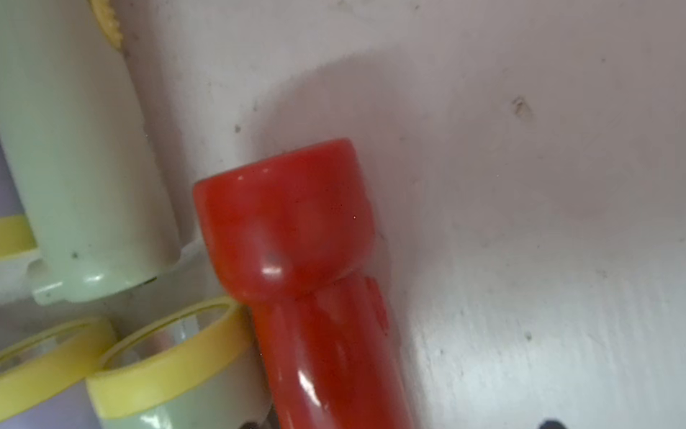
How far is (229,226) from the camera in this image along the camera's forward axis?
0.126 meters

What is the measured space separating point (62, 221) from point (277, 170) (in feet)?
0.211

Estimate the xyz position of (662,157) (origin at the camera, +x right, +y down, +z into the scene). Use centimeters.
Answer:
(9.9, -1.6, 13.7)

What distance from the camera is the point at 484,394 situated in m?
0.160

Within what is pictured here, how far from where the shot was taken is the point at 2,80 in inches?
5.58

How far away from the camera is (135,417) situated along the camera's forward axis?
134 mm

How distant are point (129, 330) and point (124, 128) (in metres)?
0.070

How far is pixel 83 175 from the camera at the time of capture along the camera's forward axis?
14.4 centimetres

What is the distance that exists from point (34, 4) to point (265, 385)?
11.6cm

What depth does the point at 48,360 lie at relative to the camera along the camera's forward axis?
14.4cm

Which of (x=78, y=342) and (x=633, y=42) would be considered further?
(x=78, y=342)

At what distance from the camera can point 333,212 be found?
127 millimetres

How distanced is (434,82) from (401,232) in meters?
0.046

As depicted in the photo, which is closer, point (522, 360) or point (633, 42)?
point (633, 42)

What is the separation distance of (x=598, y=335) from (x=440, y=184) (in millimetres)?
68

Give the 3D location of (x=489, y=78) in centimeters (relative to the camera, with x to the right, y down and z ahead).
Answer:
(4.6, -4.0, 14.5)

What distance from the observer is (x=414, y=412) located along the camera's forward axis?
6.54 inches

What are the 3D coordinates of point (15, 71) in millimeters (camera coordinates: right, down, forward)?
(-87, -37, 141)

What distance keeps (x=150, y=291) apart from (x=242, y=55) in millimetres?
82

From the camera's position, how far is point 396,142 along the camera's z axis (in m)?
0.154
